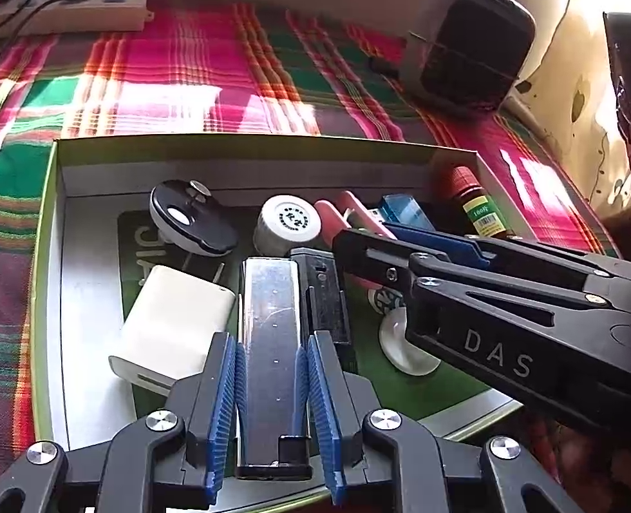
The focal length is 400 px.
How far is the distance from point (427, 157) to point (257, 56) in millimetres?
181

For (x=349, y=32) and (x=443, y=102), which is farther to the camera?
(x=349, y=32)

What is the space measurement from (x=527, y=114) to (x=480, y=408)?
0.43m

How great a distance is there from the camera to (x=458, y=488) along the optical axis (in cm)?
6.7

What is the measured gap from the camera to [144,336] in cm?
11.6

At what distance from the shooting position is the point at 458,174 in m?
0.23

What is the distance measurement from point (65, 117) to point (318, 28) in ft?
1.05

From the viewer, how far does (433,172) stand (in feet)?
0.78

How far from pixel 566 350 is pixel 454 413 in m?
0.10

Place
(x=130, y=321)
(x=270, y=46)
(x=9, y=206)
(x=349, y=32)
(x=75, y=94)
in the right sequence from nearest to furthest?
(x=130, y=321) < (x=9, y=206) < (x=75, y=94) < (x=270, y=46) < (x=349, y=32)

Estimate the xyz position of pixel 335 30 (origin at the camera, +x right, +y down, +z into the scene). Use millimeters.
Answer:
(30, -265, 416)

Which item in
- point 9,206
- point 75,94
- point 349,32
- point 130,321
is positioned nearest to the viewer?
point 130,321

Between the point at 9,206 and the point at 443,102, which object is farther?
the point at 443,102

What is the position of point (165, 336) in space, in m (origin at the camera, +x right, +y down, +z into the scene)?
(-0.047, 0.026, 0.119)

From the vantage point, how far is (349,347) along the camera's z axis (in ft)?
0.46

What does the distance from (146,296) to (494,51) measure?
1.160ft

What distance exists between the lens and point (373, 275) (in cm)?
15.6

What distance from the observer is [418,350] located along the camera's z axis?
170mm

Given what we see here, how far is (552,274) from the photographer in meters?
0.14

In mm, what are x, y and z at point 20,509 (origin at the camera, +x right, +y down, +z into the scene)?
(-53, 49, 47)

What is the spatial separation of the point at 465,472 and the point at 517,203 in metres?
0.29

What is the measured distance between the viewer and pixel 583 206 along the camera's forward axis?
368 mm

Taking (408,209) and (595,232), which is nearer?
(408,209)
